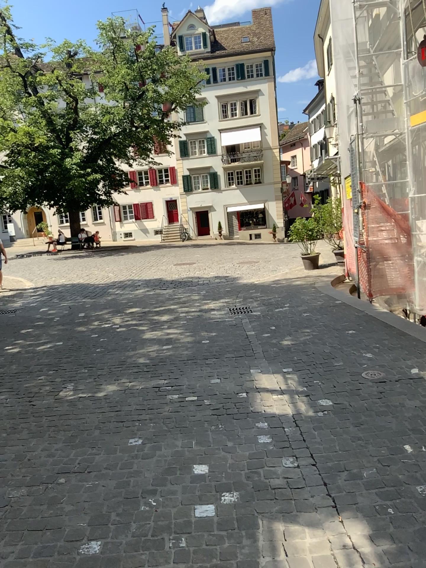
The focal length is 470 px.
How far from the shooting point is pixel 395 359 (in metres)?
4.42

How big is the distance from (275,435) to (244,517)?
36.4 inches

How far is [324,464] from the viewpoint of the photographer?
110 inches

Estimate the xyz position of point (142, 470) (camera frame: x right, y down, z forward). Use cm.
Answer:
(-43, 114, 287)

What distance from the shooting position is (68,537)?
89.9 inches

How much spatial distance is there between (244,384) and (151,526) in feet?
6.63

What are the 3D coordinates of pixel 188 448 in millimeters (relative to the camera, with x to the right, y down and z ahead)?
(-166, 1088, 3111)

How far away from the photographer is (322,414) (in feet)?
11.3

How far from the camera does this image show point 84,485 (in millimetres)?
2738

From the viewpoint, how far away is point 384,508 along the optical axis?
2334 millimetres

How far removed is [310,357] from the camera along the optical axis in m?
4.76

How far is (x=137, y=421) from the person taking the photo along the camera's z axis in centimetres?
358

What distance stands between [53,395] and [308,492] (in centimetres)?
262

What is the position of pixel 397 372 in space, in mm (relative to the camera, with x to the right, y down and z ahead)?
(1584, 781, 4098)

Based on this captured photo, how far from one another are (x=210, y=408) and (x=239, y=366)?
103 cm

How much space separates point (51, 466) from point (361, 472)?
1.89m

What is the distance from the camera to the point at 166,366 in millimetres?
4883
